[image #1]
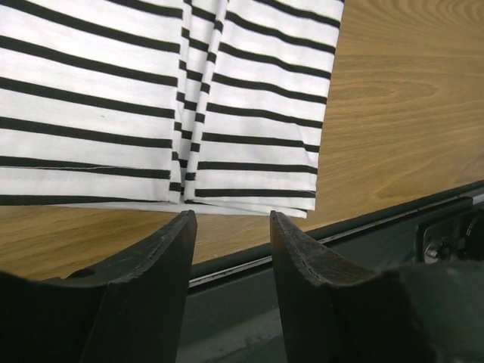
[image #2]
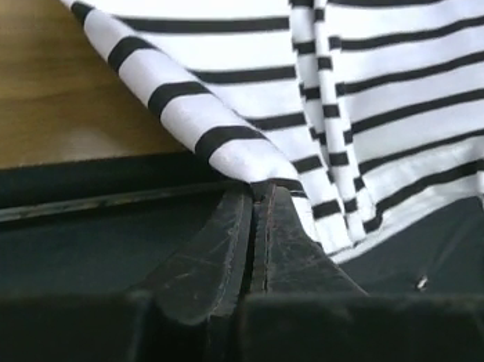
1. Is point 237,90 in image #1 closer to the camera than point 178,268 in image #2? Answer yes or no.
No.
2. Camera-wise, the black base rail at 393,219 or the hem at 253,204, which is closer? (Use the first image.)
hem
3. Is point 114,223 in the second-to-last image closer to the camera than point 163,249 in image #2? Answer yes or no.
Yes.
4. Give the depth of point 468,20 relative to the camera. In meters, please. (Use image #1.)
0.300
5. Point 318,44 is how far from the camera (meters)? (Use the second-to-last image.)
0.214
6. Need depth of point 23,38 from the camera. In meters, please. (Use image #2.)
0.174
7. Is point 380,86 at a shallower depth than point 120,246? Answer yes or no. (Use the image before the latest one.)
No.
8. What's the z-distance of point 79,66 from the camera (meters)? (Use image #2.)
0.186
